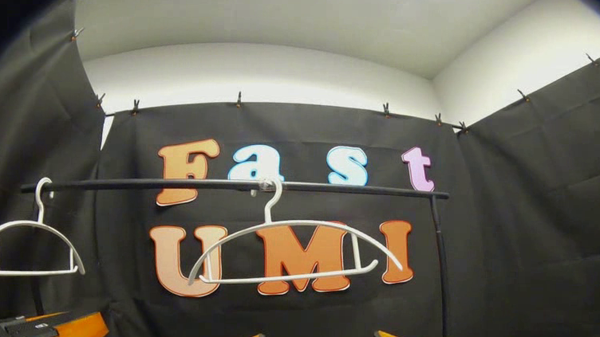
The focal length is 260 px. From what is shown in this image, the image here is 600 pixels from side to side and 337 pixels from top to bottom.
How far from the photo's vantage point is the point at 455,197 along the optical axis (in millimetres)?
1326

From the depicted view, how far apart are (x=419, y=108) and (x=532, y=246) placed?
1940 millimetres

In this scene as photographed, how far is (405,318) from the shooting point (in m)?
0.801

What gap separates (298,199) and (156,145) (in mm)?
774

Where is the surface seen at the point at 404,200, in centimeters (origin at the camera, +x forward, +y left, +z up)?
(118.7, -51.8, -16.5)

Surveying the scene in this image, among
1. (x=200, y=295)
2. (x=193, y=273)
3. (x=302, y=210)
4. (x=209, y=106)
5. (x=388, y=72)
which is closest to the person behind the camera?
(x=193, y=273)

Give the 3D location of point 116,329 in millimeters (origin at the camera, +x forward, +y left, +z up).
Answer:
(564, 698, -598)

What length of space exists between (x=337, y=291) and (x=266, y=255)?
309 millimetres

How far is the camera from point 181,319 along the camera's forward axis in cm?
67.5

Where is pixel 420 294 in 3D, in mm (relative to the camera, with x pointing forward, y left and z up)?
(882, -524, -595)

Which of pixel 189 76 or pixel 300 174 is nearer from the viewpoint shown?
pixel 300 174

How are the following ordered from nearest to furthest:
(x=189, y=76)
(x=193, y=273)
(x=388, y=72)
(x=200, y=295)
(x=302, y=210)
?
(x=193, y=273) < (x=200, y=295) < (x=302, y=210) < (x=189, y=76) < (x=388, y=72)

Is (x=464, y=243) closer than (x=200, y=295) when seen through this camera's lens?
No

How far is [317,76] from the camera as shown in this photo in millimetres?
2284

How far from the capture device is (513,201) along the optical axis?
109.2 cm

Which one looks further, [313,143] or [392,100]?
[392,100]

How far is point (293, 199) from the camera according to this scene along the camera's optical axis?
1066mm

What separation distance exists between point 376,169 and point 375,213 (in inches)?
12.02

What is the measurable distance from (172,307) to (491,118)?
6.977 ft

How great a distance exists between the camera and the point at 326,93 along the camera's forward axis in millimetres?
2208

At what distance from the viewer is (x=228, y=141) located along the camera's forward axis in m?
1.229

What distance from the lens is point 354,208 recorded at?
1.099 metres

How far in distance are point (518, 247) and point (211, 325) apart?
61.77 inches
